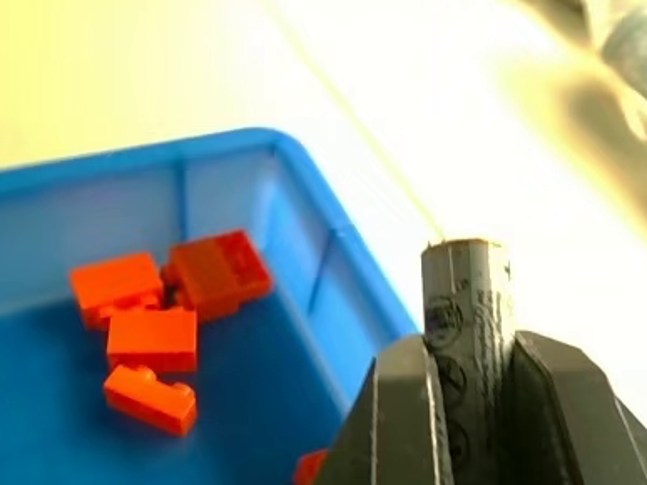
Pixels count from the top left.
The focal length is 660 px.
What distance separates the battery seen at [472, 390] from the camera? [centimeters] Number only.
8.7
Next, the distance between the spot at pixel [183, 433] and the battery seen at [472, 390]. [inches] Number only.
6.4
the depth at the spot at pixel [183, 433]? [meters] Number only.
0.228
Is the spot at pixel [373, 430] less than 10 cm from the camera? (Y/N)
Y
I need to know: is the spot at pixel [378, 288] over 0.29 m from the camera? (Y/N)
N
